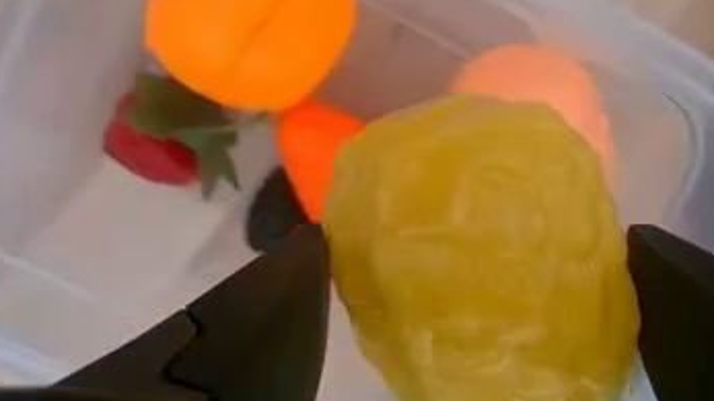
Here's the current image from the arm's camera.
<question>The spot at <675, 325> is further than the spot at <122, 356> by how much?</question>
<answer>2.0 cm</answer>
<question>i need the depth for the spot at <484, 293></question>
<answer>9.8 cm</answer>
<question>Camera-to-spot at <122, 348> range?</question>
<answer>6.9 cm</answer>
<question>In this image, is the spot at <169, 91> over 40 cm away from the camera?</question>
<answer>No</answer>
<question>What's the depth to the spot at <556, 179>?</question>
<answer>10.0 cm</answer>
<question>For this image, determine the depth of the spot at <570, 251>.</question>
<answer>9.9 cm</answer>
